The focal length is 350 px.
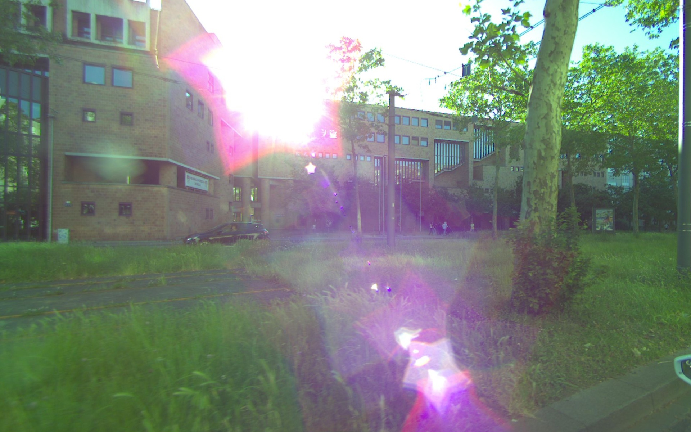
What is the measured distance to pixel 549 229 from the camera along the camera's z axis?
4386 millimetres

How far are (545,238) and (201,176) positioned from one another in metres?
35.5

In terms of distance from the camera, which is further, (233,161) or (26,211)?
(233,161)

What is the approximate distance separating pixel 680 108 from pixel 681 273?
333 cm

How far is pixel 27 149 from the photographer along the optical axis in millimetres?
24944

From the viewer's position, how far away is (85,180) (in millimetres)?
26028

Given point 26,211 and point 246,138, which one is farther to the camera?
point 246,138

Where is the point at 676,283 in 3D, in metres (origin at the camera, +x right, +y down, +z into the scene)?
(6.22, 1.18, 6.71)

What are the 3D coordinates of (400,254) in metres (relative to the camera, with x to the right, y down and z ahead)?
(1.86, 1.23, 12.69)

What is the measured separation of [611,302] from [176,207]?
30574 mm

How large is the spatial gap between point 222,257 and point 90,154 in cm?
2264

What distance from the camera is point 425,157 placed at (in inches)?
2511

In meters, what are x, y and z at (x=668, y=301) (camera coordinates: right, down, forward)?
(4.64, 1.15, 5.12)

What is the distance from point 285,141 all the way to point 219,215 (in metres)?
18.3

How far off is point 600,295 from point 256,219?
187 feet

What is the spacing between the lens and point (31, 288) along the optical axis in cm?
727

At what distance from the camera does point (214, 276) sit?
893 centimetres

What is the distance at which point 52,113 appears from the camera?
82.8ft

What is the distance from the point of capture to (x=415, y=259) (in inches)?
458

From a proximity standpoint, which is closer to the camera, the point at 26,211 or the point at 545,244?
the point at 545,244

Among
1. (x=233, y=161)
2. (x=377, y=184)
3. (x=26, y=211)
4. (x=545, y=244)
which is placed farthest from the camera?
(x=233, y=161)

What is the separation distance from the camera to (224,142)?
140 feet

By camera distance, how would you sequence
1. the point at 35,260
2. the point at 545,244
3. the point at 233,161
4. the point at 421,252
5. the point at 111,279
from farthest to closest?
the point at 233,161 → the point at 421,252 → the point at 35,260 → the point at 111,279 → the point at 545,244
